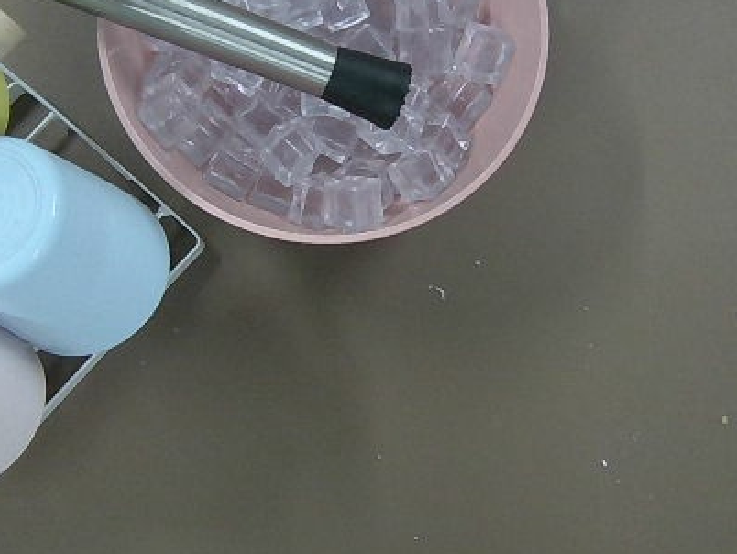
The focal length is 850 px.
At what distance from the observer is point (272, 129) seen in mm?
410

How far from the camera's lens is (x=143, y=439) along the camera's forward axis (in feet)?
1.451

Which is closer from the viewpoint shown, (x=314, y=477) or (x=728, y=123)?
(x=314, y=477)

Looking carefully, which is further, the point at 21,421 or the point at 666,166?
the point at 666,166

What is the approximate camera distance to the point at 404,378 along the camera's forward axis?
1.479 feet

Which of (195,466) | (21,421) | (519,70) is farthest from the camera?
(195,466)

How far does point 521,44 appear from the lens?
1.312 ft

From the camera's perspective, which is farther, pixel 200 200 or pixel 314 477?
pixel 314 477

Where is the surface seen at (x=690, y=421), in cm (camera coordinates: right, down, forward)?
(17.2, 7.7, 45.4)

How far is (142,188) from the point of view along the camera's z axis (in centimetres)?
44.4

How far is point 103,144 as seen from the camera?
463 millimetres

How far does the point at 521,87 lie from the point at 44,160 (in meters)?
0.210

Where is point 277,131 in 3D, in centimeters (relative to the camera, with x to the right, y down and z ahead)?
(-4.4, -7.0, 41.0)

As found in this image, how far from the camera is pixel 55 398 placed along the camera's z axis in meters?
0.433

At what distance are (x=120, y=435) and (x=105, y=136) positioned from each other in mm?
158

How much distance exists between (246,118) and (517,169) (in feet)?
0.502

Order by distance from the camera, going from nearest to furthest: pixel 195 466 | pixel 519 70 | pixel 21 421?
pixel 21 421
pixel 519 70
pixel 195 466

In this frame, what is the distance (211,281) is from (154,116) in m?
0.100

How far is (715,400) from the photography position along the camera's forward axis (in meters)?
0.456

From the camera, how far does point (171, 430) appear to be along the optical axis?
1.454ft

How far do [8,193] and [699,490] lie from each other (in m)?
0.365

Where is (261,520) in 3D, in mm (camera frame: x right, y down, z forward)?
(-54, 123, 440)

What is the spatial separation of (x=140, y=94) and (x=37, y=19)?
0.124m
